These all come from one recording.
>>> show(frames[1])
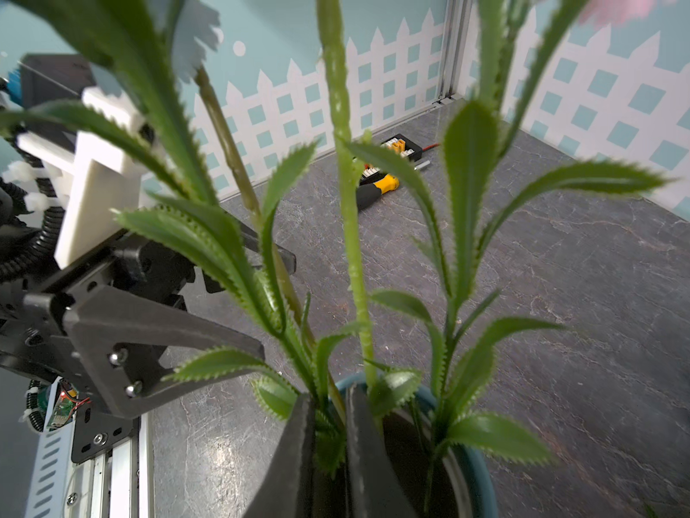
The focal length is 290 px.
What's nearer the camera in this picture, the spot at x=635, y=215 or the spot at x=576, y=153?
the spot at x=635, y=215

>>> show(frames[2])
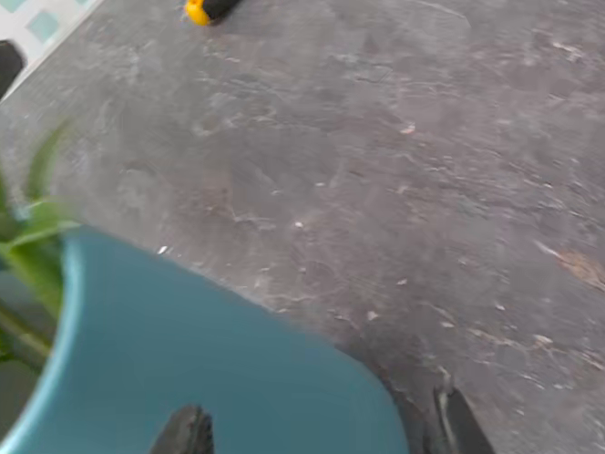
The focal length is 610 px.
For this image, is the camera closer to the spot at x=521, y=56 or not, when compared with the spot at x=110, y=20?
yep

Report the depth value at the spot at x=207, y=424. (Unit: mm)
104mm

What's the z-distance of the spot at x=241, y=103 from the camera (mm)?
470mm

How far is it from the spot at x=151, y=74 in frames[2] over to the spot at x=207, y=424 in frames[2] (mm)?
475mm

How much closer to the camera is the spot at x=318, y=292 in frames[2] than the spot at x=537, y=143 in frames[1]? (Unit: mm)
157mm

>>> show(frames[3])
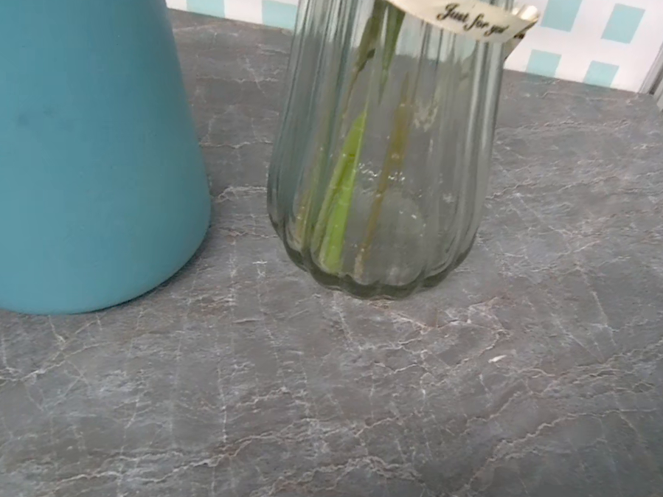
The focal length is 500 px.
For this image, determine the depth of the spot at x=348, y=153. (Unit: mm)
204mm

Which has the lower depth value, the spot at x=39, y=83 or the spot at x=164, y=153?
the spot at x=39, y=83

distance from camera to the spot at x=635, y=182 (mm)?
325mm

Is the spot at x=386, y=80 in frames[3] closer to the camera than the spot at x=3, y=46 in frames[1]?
yep

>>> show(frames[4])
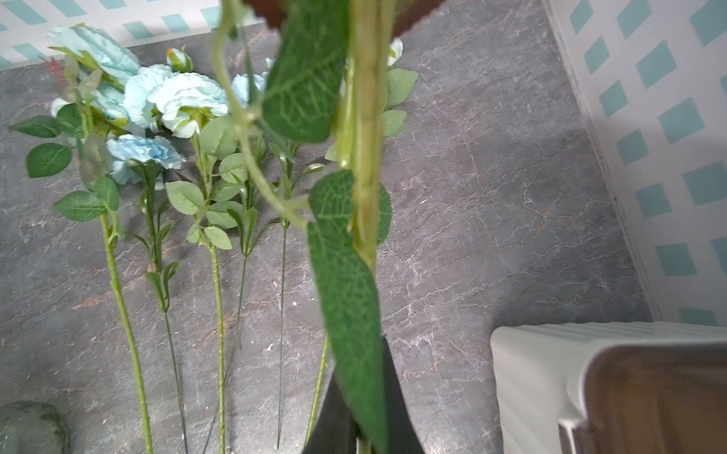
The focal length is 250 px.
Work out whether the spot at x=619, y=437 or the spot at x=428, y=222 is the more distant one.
the spot at x=428, y=222

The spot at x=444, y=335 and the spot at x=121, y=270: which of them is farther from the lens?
the spot at x=121, y=270

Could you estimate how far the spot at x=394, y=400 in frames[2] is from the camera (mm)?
333mm

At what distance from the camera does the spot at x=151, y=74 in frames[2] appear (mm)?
536mm

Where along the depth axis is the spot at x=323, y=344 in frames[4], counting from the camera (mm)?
262mm

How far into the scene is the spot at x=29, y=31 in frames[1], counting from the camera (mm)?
340mm

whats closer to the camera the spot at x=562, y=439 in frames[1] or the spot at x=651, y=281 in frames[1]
the spot at x=562, y=439 in frames[1]

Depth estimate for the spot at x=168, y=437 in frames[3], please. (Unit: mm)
194mm

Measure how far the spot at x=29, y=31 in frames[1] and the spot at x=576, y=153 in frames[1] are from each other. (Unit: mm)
844mm

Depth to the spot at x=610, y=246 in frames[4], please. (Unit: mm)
263mm

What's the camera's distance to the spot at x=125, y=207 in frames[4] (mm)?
313mm

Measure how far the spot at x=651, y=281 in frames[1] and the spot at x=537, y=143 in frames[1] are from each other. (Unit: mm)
275mm

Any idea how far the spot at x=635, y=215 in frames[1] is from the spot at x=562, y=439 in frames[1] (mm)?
319mm

